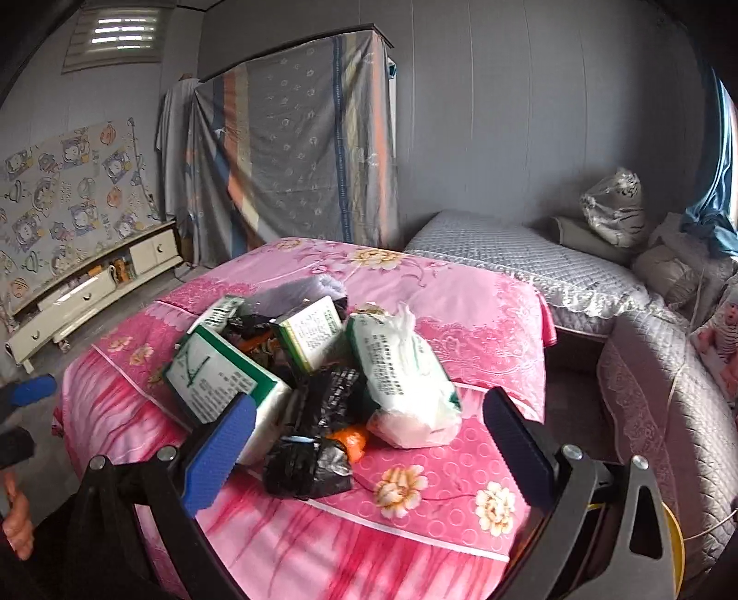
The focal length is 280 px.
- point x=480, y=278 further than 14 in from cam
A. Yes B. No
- A.
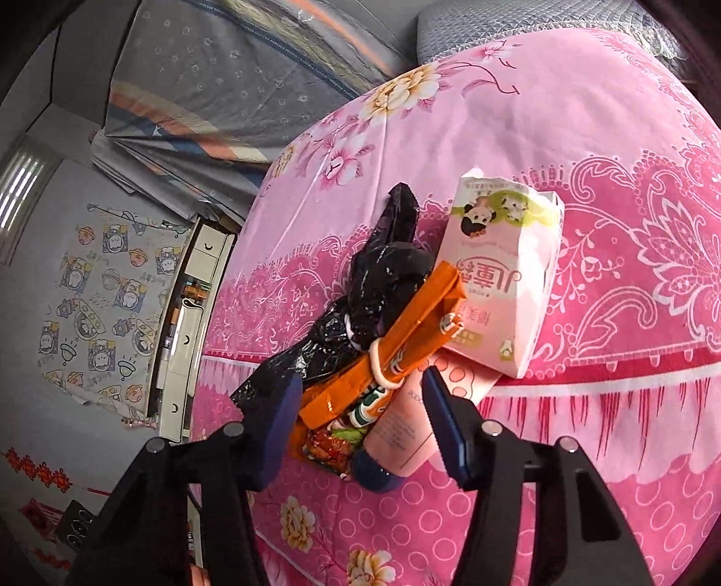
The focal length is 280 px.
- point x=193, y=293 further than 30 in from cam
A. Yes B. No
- A.
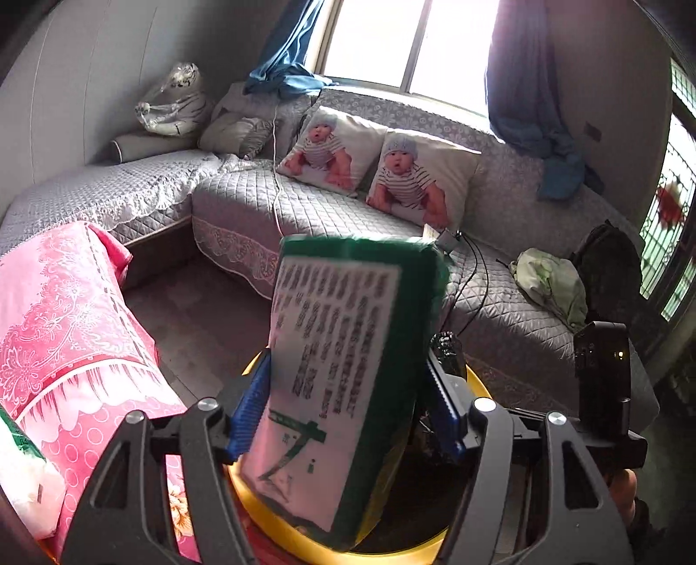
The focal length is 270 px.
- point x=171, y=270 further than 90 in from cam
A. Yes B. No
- B.
